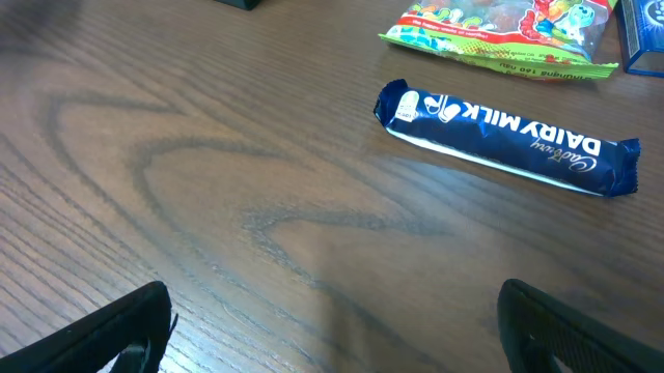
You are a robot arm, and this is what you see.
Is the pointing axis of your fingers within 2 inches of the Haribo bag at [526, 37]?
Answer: No
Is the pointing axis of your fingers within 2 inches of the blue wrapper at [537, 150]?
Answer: No
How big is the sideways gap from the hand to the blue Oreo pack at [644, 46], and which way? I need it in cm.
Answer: Right 20.3 centimeters
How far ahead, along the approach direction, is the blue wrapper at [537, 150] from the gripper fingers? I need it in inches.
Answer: 4.0 inches
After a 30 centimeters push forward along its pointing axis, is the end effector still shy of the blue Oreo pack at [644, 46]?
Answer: No
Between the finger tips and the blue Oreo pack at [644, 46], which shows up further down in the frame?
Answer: The finger tips
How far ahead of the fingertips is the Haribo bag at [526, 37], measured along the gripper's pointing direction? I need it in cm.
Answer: 16.9 centimeters
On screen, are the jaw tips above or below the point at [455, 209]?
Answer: Below
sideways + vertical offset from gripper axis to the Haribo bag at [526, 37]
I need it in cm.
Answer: Right 12.9 centimeters, then up 6.8 centimeters
